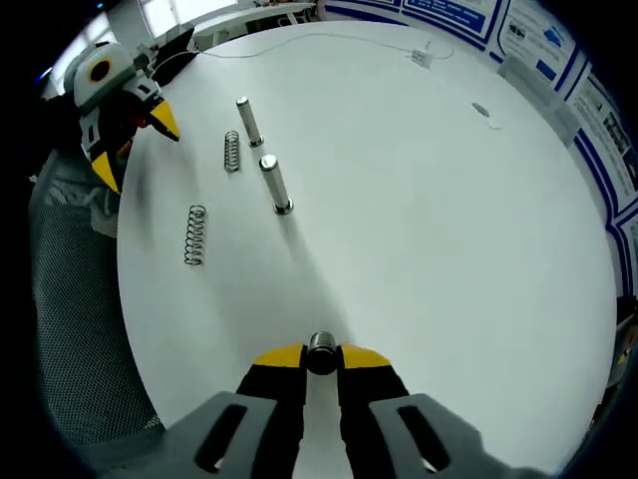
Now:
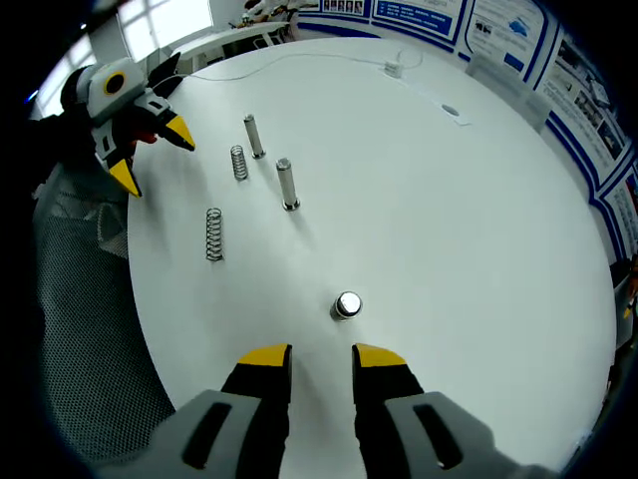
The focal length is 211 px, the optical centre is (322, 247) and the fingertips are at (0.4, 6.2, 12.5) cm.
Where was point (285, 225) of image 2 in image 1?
[275, 229]
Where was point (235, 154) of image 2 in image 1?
[230, 140]
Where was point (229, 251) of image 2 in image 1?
[210, 254]
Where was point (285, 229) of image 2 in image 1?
[274, 234]
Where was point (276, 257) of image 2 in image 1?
[261, 265]
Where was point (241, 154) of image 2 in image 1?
[236, 141]
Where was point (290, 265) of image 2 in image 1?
[276, 273]
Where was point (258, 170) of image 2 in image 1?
[253, 160]
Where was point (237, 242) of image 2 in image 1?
[221, 245]
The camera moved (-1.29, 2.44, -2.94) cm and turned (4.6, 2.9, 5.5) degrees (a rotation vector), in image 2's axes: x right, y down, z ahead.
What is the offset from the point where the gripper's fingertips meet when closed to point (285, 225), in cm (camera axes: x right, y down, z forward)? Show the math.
Same point in image 1: (275, 229)
Lens distortion: small
Corrected for the turn = (275, 229) rotated by (-4.6, -2.9, -5.5) degrees = (263, 251)
Parallax in y = 251 - 225 = 26 px
Pixels from centre = 251 - 247 = 4 px
Depth = (focal length · move down - pixels from centre · move ahead) / parallax = (211 · 2.44 - 4 · (-2.94)) / 26 = (514.84 - (-11.76)) / 26 = 526.6 / 26 = 20.3 cm
Right of the camera = (x - centre x) · depth / focal length = (285 - 322) · 20.3 / 211 = -3.6 cm
Down from the camera = (y - centre y) · depth / focal length = (225 - 247) · 20.3 / 211 = -2.1 cm
From the fingertips = (right, down, depth) - fingertips = (-3.6, -2.1, 20.3) - (0.4, 6.2, 12.5) = (-4.0, -8.3, 7.8) cm
Between the fingers? no
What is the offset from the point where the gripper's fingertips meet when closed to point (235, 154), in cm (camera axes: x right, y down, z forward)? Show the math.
Same point in image 1: (230, 140)
Lens distortion: too large to triangulate
Estimated depth ≈ 22.2 cm
Right of the camera ≈ -10.5 cm
Down from the camera ≈ -11.2 cm
From the fingertips = (right, down, depth) - fingertips = (-10.5, -11.2, 22.2) - (0.4, 6.2, 12.5) = (-10.9, -17.4, 9.7) cm
Between the fingers? no
